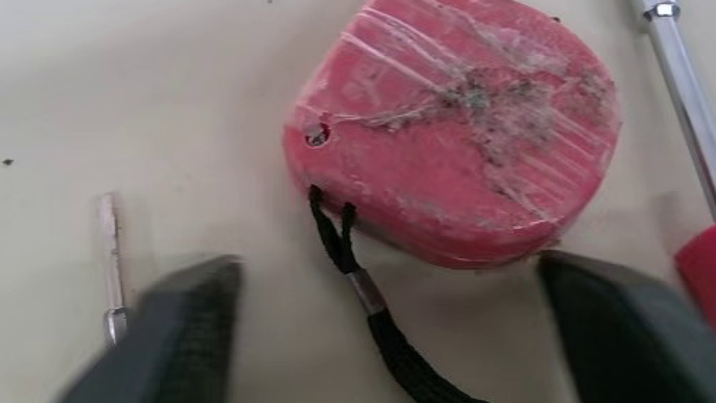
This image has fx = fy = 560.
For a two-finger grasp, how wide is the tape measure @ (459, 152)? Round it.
0.06 metres

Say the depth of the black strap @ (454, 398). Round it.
0.09 metres

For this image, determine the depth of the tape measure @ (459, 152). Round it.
0.10 metres

